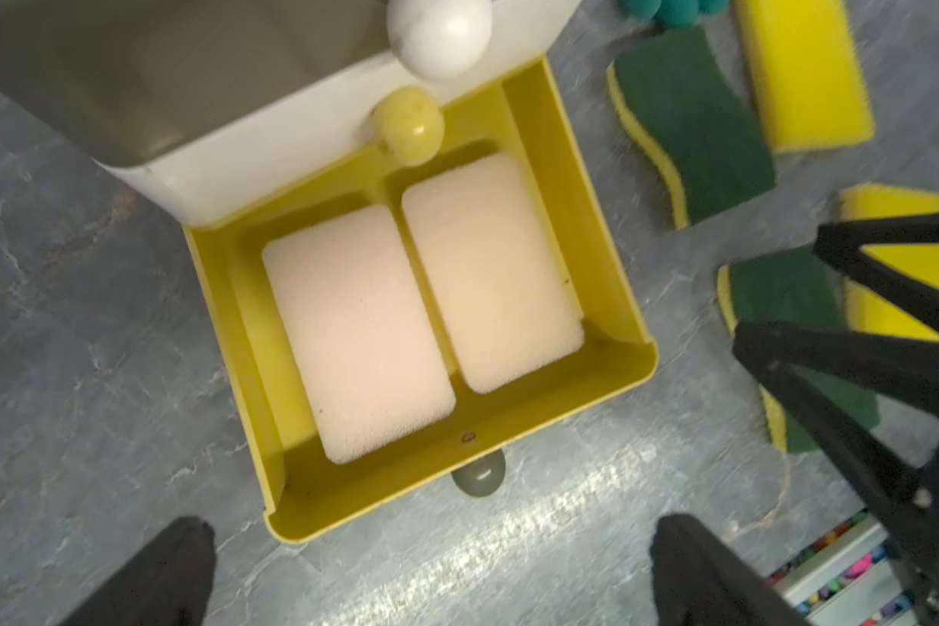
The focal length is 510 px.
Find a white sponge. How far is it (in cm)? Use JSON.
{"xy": [344, 283], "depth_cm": 27.1}
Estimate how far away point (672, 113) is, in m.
0.320
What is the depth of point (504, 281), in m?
0.285
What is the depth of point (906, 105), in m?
0.380
